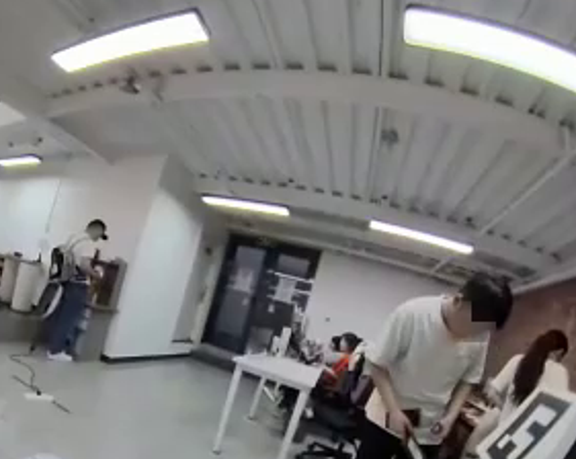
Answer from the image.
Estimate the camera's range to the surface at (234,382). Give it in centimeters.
around 195.6 cm
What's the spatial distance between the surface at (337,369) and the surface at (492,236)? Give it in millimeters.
around 2541 mm
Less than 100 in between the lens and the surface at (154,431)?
yes
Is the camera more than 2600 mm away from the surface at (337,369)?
yes
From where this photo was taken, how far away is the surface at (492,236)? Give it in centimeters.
around 376.0 cm
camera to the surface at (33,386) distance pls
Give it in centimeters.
around 172.3 cm
